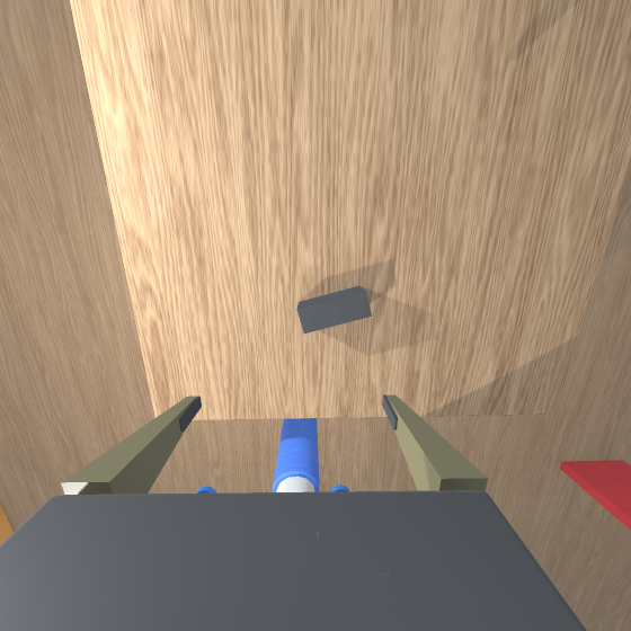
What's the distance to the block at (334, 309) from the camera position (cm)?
I'd say 33.3cm.
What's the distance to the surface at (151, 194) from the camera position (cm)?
I'd say 33.6cm.
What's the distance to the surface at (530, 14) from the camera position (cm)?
I'd say 29.4cm.
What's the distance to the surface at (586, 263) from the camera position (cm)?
I'd say 37.5cm.
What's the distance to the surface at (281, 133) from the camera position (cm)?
I'd say 32.1cm.
